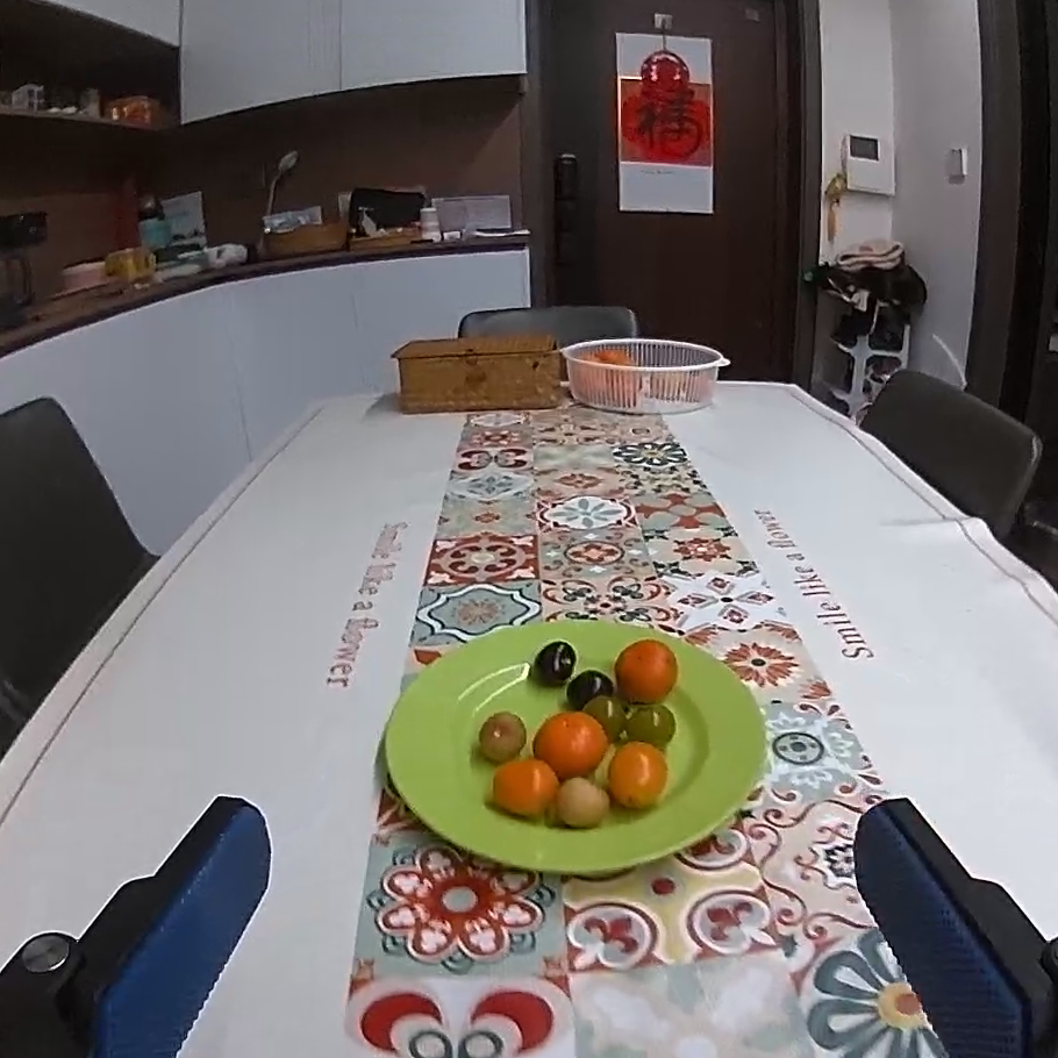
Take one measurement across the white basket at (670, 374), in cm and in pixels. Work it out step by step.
True size ~ 23.0 cm
Opposite edges: (567, 376), (716, 376)
Apparent size = 716 - 567 = 149 px
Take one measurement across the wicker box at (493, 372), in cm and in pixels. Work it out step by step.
True size ~ 25.2 cm
Opposite edges: (400, 376), (560, 370)
Apparent size = sqrt((560 - 400)**2 + (376 - 370)**2) = 160 px
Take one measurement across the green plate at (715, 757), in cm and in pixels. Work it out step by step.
True size ~ 21.6 cm
Opposite edges: (385, 747), (764, 747)
Apparent size = 764 - 385 = 379 px
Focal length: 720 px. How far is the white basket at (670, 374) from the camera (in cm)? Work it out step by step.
Distance = focal length * true size / apparent size = 720 * 23.0 / 149 = 111.1 cm
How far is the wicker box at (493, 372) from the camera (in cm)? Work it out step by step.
Distance = focal length * true size / apparent size = 720 * 25.2 / 160 = 113.4 cm
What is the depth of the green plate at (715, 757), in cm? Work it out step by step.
Distance = focal length * true size / apparent size = 720 * 21.6 / 379 = 41.0 cm
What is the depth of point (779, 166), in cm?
211.5
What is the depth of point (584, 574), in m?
0.615
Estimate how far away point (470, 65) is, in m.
1.530
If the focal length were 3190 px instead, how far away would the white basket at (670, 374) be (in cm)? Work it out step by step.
Distance = focal length * true size / apparent size = 3190 * 23.0 / 149 = 492.4 cm
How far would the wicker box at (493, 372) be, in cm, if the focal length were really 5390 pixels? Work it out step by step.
Distance = focal length * true size / apparent size = 5390 * 25.2 / 160 = 848.9 cm
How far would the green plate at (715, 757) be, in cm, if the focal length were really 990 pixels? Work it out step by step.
Distance = focal length * true size / apparent size = 990 * 21.6 / 379 = 56.4 cm
